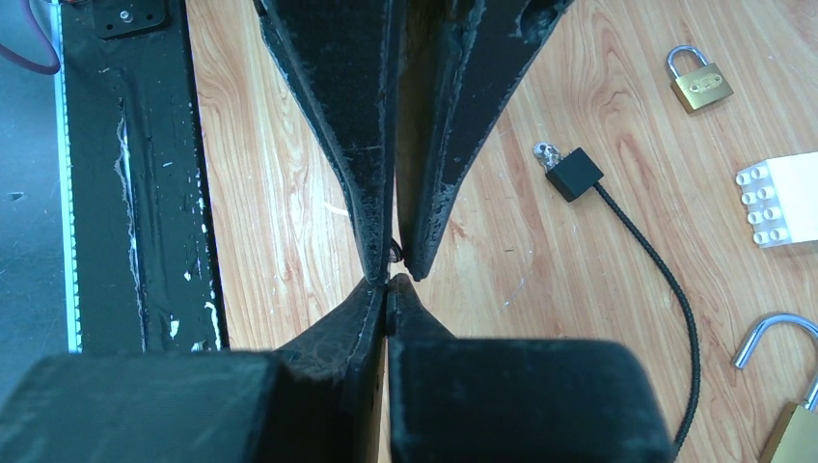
How broad is the brass padlock at 699,87, in cm? about 4.0 cm
Measure the straight-line distance from the white toy brick at 777,182 to the brass padlock at 699,87. Give it in cm. about 9.7 cm
How far away does the brass padlock at 699,87 sit from the point where this was shot, in cm? about 34.0 cm
Please tell me the depth of the white toy brick at 777,182 as seen from the camera. Give it in cm. about 30.1 cm
